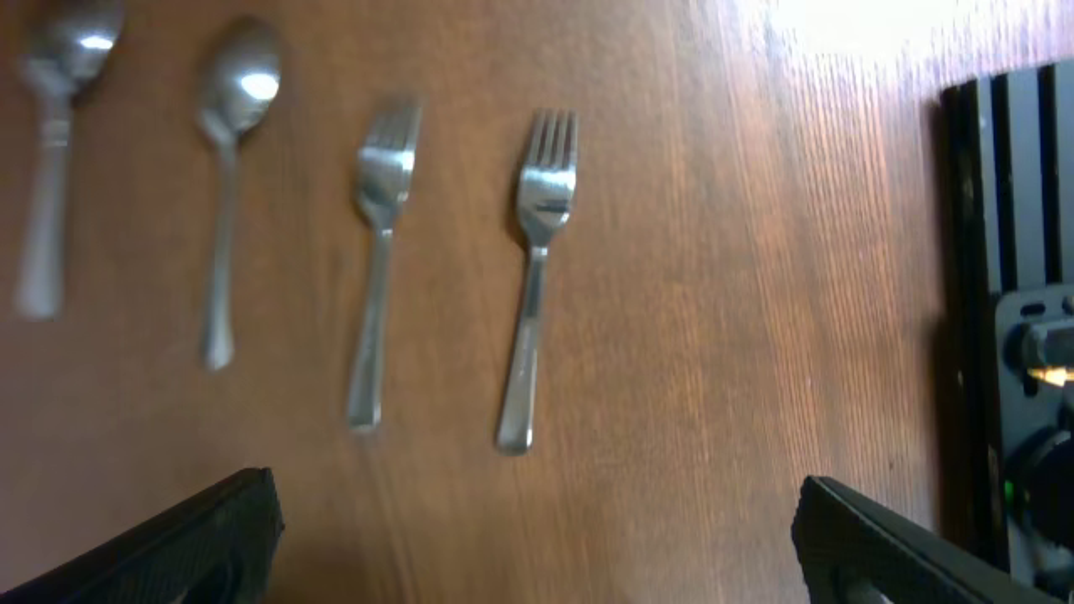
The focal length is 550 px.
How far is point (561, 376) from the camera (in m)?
0.299
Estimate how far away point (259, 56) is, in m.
0.280
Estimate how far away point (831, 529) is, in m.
0.083
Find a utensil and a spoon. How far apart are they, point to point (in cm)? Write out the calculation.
Utensil: pixel (546, 182), depth ≈ 27.9 cm
Spoon: pixel (72, 41), depth ≈ 28.1 cm
Gap in the image plane ≈ 25.7 cm
Depth gap = 28.1 - 27.9 = 0.2 cm
Distance = √(gap in the image plane² + depth gap²) = √(25.7² + 0.2²) = 25.7 cm
